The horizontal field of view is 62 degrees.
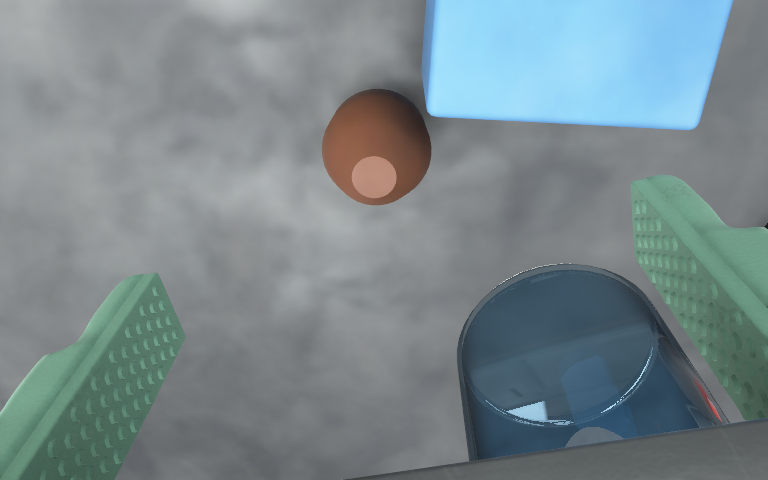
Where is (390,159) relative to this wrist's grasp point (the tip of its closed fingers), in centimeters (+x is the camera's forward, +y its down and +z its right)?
(4.6, -3.1, 0.0)

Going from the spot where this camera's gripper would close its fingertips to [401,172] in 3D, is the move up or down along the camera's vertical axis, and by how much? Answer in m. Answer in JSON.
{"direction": "up", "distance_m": 0.027}

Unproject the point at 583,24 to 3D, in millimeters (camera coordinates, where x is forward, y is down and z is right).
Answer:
(174, -58, 54)

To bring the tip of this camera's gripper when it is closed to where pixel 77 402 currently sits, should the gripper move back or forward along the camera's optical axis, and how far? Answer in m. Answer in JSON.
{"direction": "back", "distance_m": 0.037}

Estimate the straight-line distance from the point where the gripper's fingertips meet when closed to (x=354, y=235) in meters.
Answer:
0.115

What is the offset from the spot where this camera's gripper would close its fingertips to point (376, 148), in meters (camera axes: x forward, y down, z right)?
(0.046, -0.034, -0.004)

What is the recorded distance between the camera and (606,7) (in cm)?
17.2

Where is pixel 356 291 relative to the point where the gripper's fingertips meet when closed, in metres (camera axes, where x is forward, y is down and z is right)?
(0.126, 0.017, -0.014)

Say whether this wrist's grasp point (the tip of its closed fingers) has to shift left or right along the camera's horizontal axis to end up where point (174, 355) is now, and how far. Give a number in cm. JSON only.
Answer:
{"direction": "left", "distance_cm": 5.2}

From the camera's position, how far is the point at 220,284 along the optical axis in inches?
10.96

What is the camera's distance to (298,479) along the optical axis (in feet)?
1.086

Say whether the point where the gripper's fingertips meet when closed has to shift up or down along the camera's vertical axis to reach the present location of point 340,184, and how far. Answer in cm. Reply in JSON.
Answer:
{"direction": "up", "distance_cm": 2.4}

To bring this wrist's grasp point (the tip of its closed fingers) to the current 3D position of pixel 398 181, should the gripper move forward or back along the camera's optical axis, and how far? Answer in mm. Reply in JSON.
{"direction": "forward", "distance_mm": 50}

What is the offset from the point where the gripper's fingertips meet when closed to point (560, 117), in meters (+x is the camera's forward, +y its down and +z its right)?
(0.033, -0.041, 0.049)

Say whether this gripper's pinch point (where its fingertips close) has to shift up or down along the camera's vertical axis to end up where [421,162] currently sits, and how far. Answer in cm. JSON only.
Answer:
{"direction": "up", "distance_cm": 3.1}

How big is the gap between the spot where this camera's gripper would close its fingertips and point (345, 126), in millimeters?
71

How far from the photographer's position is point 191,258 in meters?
0.273

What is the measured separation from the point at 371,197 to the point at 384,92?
4.2 cm

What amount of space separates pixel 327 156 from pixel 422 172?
3.2 cm

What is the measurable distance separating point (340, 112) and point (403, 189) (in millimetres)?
34
